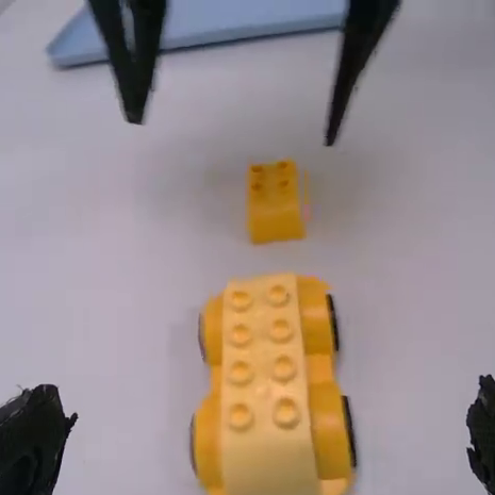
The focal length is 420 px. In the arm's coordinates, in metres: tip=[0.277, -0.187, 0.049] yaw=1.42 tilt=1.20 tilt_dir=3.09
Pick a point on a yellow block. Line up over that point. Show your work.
Yellow block: pixel (276, 201)
Going straight down, the gripper lands at: (305, 477)
Gap right in the picture ≈ -0.007 m
Gap up in the picture ≈ 0.146 m
Picture right, in the arm's axes = (cos(yaw), sin(yaw)) = (cos(1.42), sin(1.42)) = (0.150, 0.989)
Picture up, in the arm's axes = (-sin(yaw), cos(yaw)) = (-0.989, 0.150)
Move = gap right × picture right + gap up × picture up = -0.007 × (0.150, 0.989) + 0.146 × (-0.989, 0.150) = (-0.145, 0.015) m
Goal = tip + move = (0.277, -0.187) + (-0.145, 0.015) = (0.132, -0.172) m
Distance to move = √((-0.145)² + 0.015²) = 0.146 m
Already lined up (within 0.02 m)? 0.146 ≥ 0.02, so no
